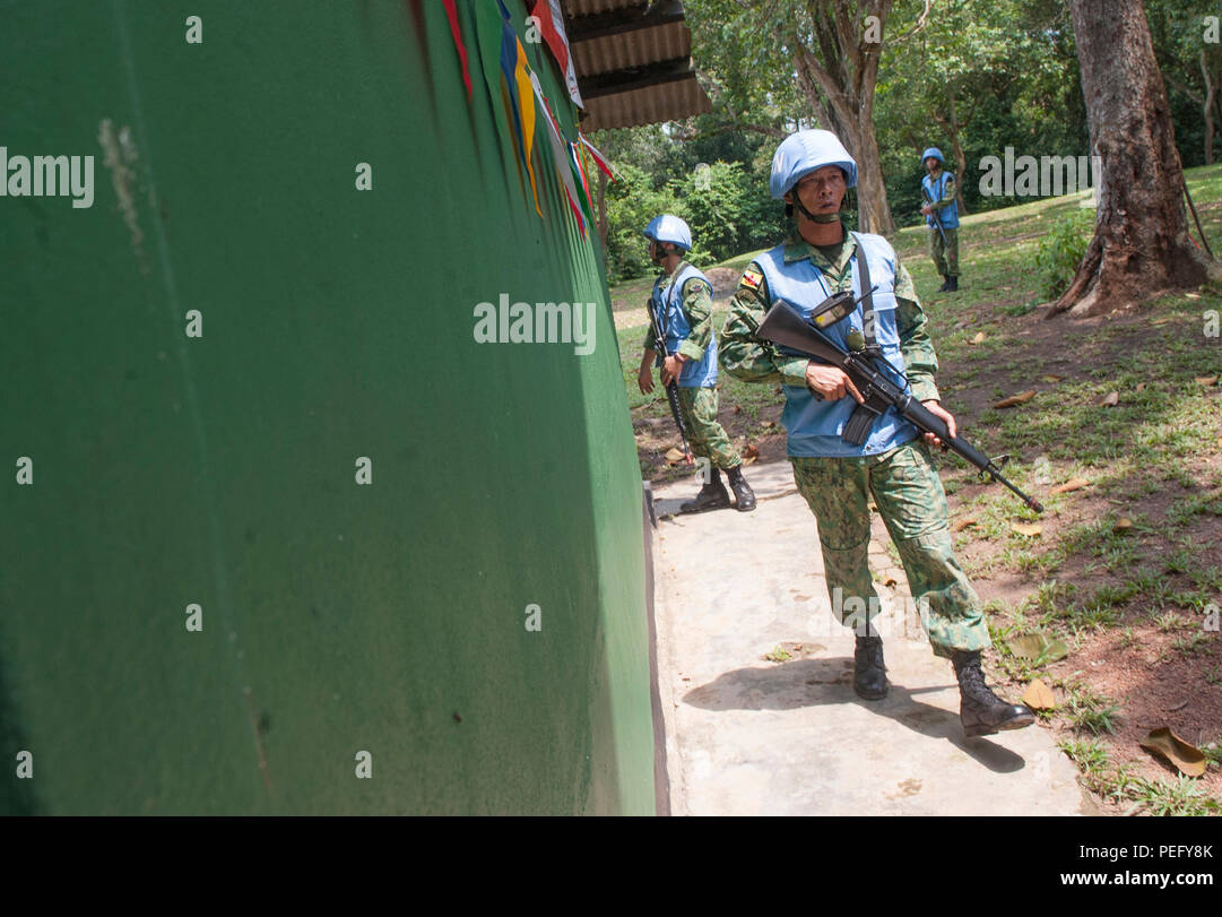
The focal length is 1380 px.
The blue flak vest located at (833, 415) lies at roughly 3.9 m from the camera.
Relative to the camera, the blue un helmet located at (808, 161) sits at a depth of 3.9 m.
Given pixel (181, 551) and the assault rifle located at (868, 379), the farther one from the lens is the assault rifle located at (868, 379).
